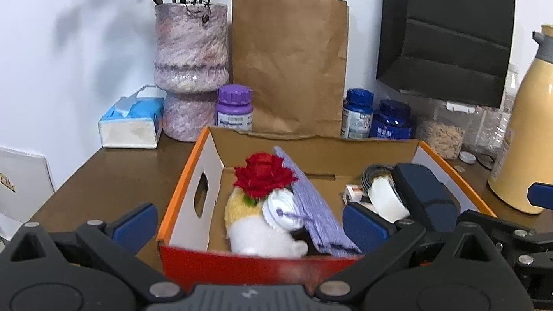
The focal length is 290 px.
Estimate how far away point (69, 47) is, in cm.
56.8
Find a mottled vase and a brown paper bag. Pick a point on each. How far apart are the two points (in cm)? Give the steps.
Mottled vase: at (193, 51), depth ≈ 43.2 cm
Brown paper bag: at (290, 41), depth ≈ 46.5 cm
Gap across the image ≈ 15.8 cm
Depth gap = 46.5 - 43.2 = 3.3 cm
Distance = √(gap across the image² + depth gap²) = √(15.8² + 3.3²) = 16.1 cm
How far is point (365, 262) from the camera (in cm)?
7.0
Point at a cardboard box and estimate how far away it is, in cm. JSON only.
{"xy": [212, 260], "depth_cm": 19.0}
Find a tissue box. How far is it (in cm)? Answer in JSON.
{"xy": [132, 123], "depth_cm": 45.3}
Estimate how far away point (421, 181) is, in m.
0.280
